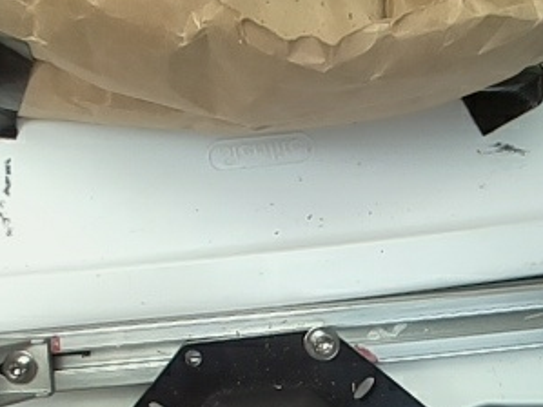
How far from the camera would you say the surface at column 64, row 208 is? 276 mm
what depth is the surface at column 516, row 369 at 281 mm
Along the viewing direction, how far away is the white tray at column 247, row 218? 280 mm
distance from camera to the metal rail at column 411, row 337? 278 mm
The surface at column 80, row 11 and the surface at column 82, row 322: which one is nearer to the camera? the surface at column 80, row 11
